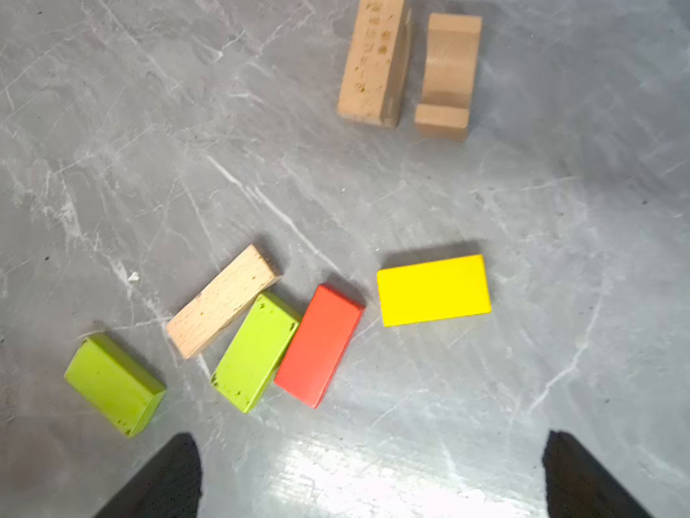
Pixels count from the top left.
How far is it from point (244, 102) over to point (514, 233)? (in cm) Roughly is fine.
About 19 centimetres, straight-line.

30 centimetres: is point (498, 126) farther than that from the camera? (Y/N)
N

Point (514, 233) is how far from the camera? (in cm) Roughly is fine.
25 centimetres.

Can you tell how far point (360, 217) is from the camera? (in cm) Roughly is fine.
Maybe 27 centimetres.

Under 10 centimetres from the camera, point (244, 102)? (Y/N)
N

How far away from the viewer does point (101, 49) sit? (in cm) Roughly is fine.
32 centimetres.

